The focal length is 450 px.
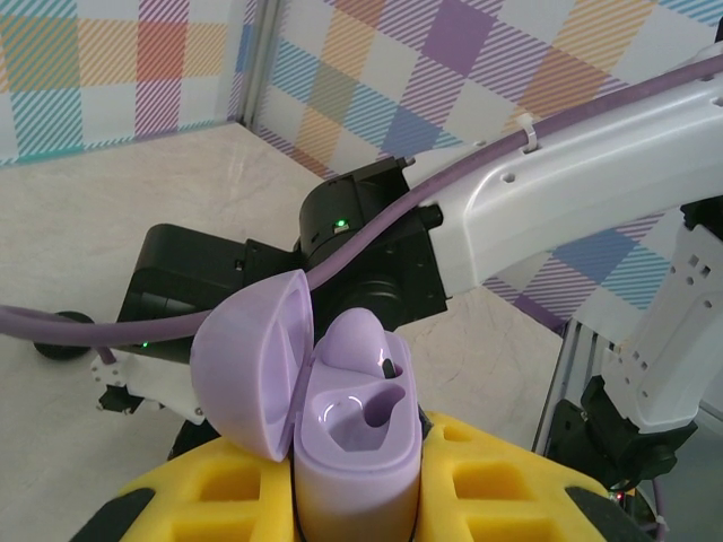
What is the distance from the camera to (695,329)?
12.25 inches

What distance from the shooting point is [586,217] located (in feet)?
0.691

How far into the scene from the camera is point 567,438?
1.636 feet

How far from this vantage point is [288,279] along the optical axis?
0.086m

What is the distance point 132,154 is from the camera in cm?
66.4

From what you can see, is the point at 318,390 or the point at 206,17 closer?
the point at 318,390

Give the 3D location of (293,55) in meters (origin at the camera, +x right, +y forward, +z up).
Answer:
(-0.116, 0.828, 0.407)

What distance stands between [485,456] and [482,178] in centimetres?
15.4

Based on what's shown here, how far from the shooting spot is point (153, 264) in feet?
0.657

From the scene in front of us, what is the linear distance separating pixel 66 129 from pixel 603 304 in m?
0.858

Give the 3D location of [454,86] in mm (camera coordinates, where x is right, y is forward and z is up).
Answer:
(160, 708, 299)

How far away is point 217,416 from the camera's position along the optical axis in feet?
0.216

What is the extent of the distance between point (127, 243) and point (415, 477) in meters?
0.545

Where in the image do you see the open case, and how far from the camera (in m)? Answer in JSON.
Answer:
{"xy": [353, 463], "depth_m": 0.062}

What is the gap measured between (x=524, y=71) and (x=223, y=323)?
2.327ft

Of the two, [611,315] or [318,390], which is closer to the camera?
[318,390]

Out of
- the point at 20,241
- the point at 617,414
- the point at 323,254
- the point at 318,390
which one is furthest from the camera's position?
the point at 20,241

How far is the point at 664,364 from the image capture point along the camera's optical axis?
346 mm
